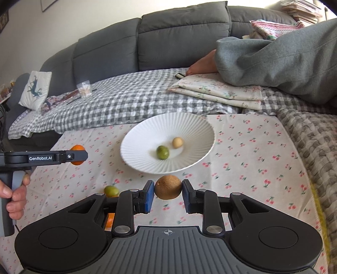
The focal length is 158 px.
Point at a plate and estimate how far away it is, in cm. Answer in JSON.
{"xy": [147, 135], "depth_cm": 41.2}
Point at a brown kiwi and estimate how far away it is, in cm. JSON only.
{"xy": [167, 187], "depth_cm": 13.0}
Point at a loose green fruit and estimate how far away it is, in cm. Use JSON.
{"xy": [111, 190], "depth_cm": 29.3}
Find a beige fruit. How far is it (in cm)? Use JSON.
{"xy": [178, 142], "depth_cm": 36.7}
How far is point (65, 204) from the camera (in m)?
0.302
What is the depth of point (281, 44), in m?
0.305
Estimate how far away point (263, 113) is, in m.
0.402
